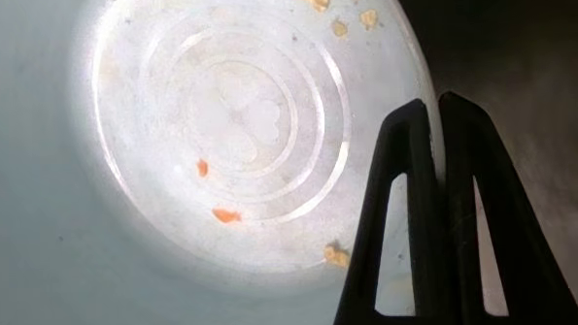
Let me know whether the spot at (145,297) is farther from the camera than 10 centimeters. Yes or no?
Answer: Yes
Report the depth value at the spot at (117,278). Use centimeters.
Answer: 18.1 centimeters
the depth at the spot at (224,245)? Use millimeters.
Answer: 188 millimeters
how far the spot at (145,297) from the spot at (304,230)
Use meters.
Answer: 0.047 meters
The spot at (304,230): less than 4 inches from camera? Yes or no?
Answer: No
